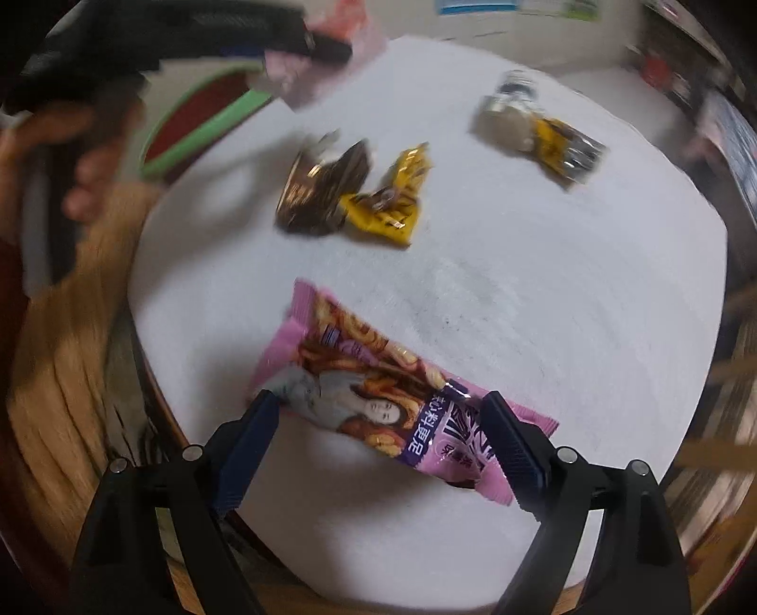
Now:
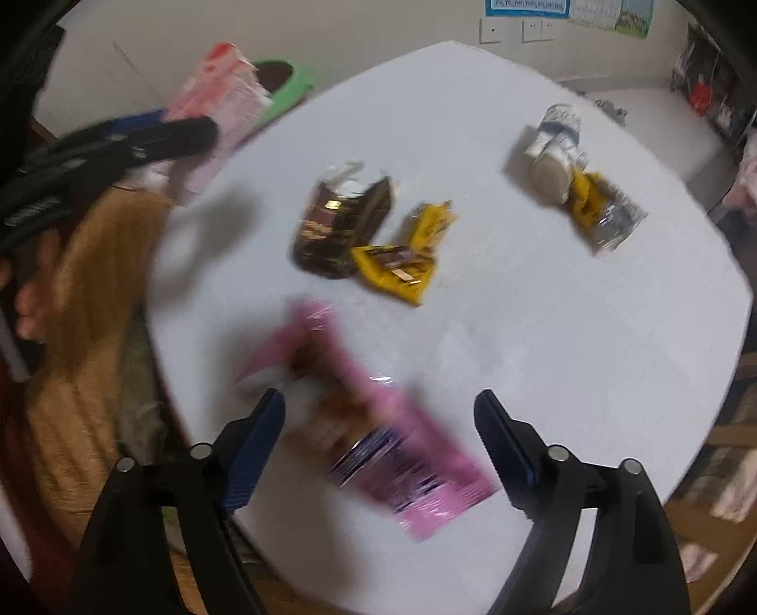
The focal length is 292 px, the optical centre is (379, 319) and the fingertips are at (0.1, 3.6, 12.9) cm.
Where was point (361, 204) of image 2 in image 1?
[340, 166]
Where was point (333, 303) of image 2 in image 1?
[324, 258]
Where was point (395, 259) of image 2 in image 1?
[381, 200]
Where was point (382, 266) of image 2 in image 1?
[369, 209]
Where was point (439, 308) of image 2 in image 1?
[428, 248]
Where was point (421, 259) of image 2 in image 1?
[405, 199]
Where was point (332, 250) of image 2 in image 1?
[317, 208]
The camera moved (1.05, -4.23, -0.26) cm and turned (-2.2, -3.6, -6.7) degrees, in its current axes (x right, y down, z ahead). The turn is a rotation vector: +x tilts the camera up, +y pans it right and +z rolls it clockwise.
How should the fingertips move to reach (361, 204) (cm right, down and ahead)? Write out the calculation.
In image 1: (340, 166)
Lens distortion: too large to triangulate
Depth by eye ≈ 19.2 cm
Right of the camera ≈ -1.2 cm
Down from the camera ≈ -8.0 cm
From the fingertips = (right, down, depth) - fingertips = (-1.2, -8.0, 19.2) - (0.1, 3.6, 12.9) = (-1.3, -11.6, 6.3) cm
Would closing now pinch that exact spot? no
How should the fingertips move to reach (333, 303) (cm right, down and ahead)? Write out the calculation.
In image 1: (324, 258)
Lens distortion: small
Corrected for the turn = (324, 258) rotated by (2.2, 3.6, 6.7) degrees = (350, 242)
Disparity in y = 242 - 303 = -61 px
Pixels from centre = 242 - 319 = -77 px
Depth = (focal length * move down - pixels from centre * move ahead) / disparity = (292 * (-4.23) - (-77) * (-0.26)) / (-61) = (-1235.16 - 20.02) / (-61) = -1255.18 / (-61) = 20.6 cm
Right of the camera = (x - centre x) * depth / focal length = (333 - 379) * 20.6 / 292 = -3.2 cm
Down from the camera = (y - centre y) * depth / focal length = (303 - 319) * 20.6 / 292 = -1.1 cm
From the fingertips = (right, down, depth) - fingertips = (-3.2, -1.1, 20.6) - (0.1, 3.6, 12.9) = (-3.3, -4.7, 7.7) cm
Would closing now pinch that exact spot? no
